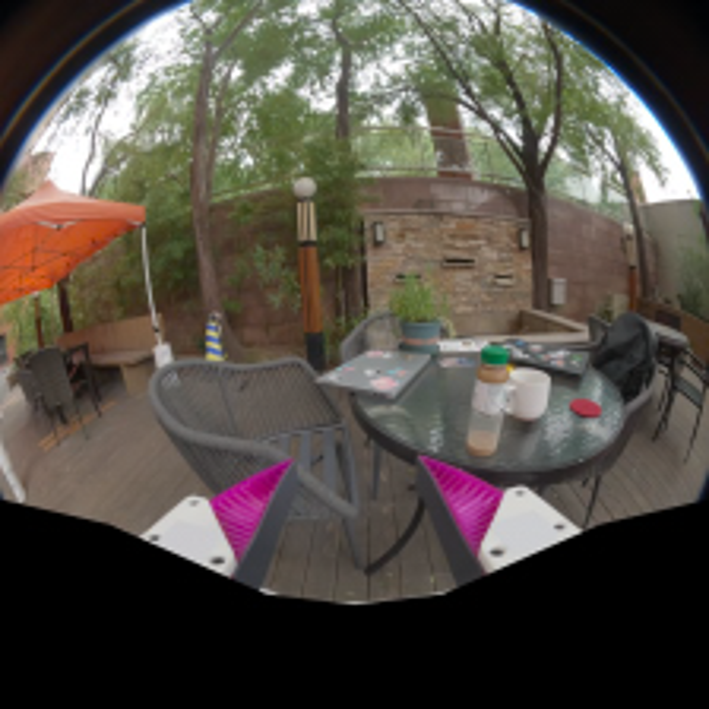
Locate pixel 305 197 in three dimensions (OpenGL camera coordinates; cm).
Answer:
(-47.1, 148.8, -232.5)

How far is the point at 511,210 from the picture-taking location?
3.459 m

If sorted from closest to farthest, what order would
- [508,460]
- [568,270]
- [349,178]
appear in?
[508,460] → [349,178] → [568,270]

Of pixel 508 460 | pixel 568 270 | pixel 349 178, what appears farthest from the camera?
pixel 568 270

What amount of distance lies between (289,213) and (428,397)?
2741 millimetres

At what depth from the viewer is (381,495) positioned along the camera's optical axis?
47.12 inches

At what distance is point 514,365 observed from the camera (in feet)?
2.378

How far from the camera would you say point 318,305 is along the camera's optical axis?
2599 millimetres

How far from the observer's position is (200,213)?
2.388m

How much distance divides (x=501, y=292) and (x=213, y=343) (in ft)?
13.050

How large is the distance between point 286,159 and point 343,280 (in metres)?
1.649

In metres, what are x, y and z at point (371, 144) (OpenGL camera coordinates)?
(0.241, 2.947, -3.065)

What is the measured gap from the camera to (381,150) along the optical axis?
10.201ft

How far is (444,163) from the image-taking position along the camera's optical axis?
322.3 centimetres

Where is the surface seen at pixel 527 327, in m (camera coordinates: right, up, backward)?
(2.706, 0.405, -3.738)

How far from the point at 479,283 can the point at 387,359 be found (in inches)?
138.35

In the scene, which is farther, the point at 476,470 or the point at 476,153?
the point at 476,153

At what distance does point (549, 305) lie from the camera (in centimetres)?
396.5

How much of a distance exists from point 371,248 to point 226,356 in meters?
2.204

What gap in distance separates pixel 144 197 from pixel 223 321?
2.206 meters

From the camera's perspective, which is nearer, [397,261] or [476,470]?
[476,470]

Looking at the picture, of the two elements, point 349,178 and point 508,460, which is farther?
point 349,178

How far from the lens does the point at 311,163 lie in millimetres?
2506
